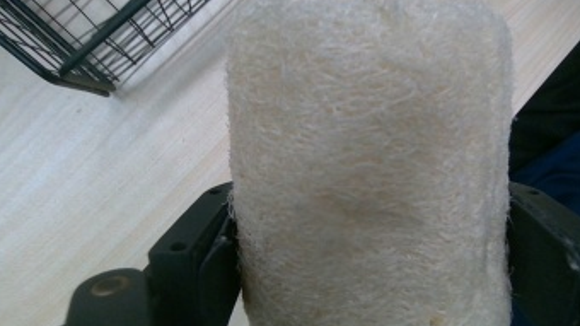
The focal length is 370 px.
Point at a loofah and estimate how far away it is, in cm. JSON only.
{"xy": [369, 188], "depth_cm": 6.6}
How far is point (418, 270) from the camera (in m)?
0.069
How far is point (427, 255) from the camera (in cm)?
6.9
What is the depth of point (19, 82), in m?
0.189
